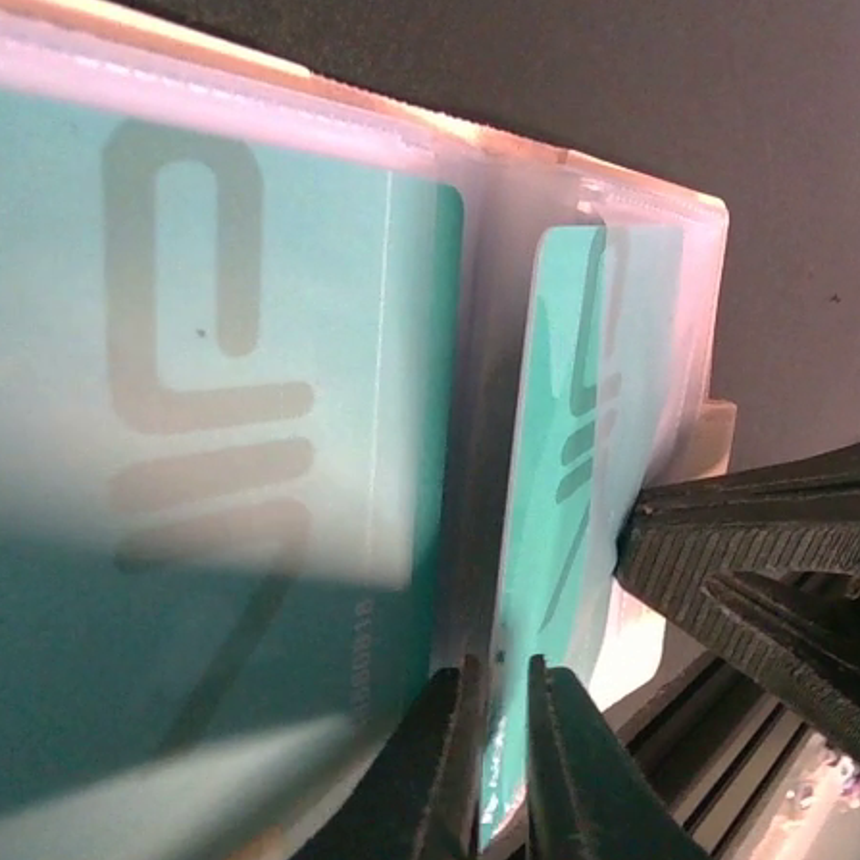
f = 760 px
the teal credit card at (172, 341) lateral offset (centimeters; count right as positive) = -3
